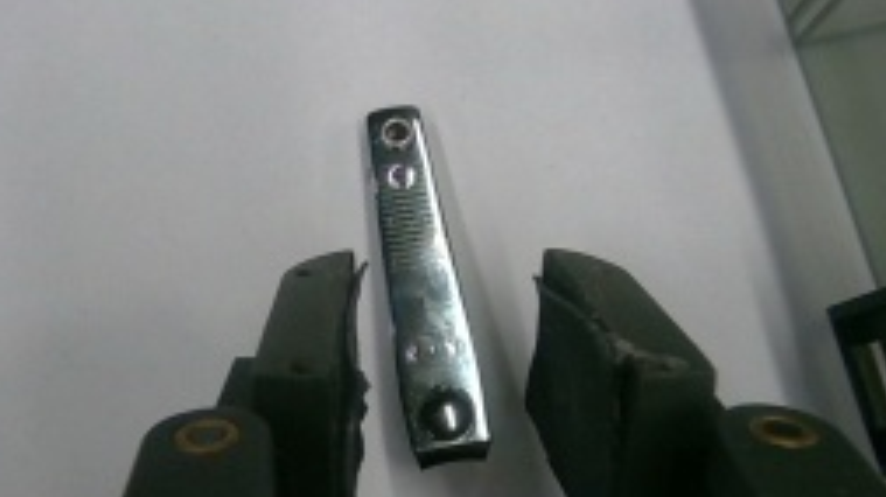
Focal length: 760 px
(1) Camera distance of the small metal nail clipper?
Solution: 11.5 centimetres
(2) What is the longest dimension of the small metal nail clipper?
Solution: 5.7 centimetres
